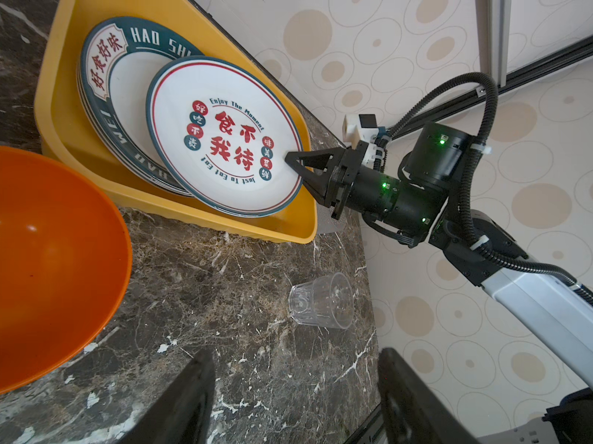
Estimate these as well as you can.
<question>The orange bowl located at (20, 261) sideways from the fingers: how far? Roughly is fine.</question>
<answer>18 centimeters to the left</answer>
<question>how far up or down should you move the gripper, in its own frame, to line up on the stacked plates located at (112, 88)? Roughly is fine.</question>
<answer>9 centimeters up</answer>
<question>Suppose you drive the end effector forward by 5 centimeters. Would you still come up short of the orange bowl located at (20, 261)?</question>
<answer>Yes</answer>
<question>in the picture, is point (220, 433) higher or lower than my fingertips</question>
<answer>Lower</answer>
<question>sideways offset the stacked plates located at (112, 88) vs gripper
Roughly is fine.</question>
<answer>18 centimeters to the left</answer>
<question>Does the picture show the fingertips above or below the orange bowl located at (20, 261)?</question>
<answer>Below</answer>
